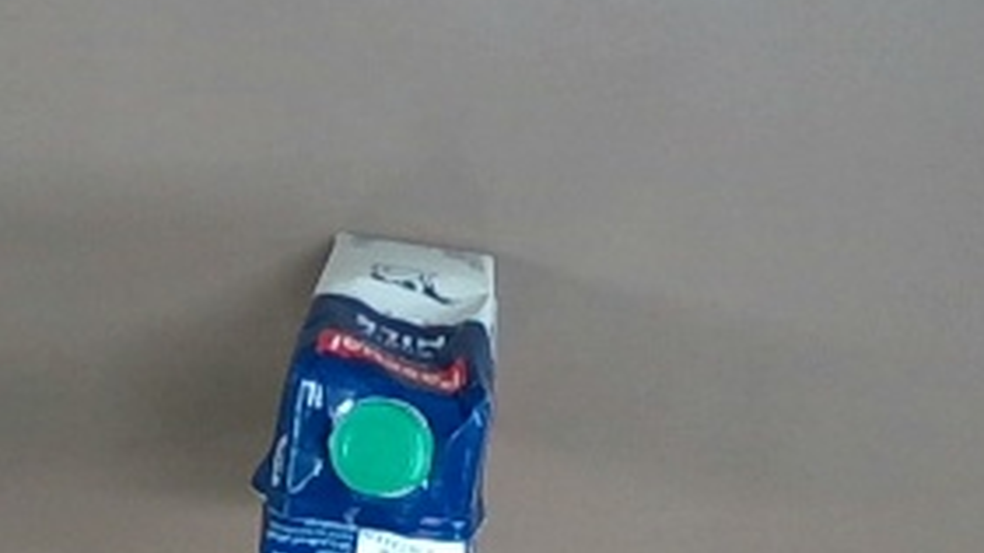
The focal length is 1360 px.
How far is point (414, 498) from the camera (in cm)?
45.0
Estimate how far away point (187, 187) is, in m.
0.643
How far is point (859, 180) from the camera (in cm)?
63.6
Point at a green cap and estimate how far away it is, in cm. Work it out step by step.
Location: (379, 439)
Edge pixels: (330, 449), (432, 449)
Size in pixels = 432 − 330 = 102 px
Real size ≈ 3.3 cm
Depth = focal length × real size ÷ size in pixels = 1360 × 3.3 ÷ 102 = 44.0 cm
